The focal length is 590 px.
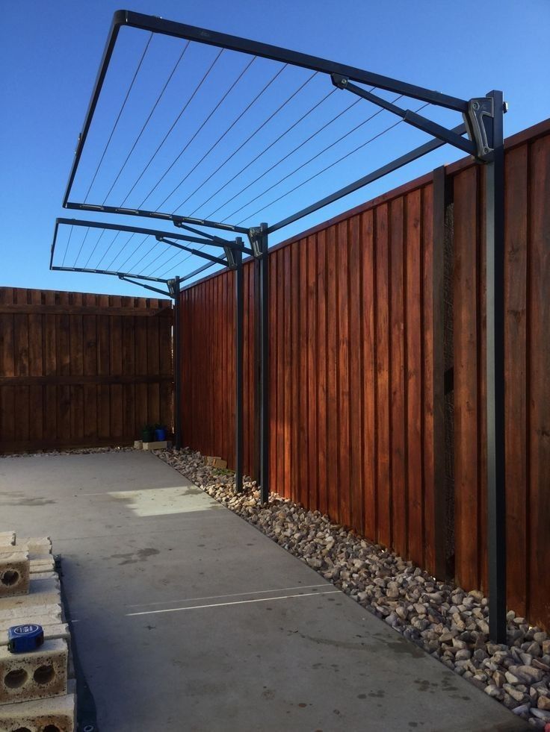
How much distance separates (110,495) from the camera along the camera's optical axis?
5.78 meters

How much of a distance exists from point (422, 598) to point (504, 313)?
1515 mm

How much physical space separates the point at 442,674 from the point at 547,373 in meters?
1.34

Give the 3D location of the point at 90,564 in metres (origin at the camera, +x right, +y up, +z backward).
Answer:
(-1.16, -1.24, -3.66)

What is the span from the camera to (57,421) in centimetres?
909

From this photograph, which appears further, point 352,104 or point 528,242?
point 352,104

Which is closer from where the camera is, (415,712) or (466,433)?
(415,712)

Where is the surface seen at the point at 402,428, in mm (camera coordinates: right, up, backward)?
(800, -394, -3676)

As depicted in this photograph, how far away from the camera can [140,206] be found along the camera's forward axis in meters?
5.52

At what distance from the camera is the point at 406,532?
364 cm

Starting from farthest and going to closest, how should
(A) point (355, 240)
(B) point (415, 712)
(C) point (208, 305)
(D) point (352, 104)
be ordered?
1. (C) point (208, 305)
2. (A) point (355, 240)
3. (D) point (352, 104)
4. (B) point (415, 712)

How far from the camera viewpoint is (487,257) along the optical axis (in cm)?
265

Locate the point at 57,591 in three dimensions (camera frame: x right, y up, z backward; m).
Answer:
(-0.98, -1.02, -2.64)

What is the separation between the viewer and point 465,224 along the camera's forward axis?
10.2 ft

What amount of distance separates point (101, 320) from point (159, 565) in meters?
6.36

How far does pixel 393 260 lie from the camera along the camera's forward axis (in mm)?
3744

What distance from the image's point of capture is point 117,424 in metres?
9.45

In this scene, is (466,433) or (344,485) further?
(344,485)

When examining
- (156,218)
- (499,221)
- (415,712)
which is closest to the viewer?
(415,712)

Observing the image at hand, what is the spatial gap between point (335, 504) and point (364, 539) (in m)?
0.50

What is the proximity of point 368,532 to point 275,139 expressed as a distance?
2721mm

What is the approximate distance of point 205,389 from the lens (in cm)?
820

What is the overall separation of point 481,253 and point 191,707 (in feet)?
8.01
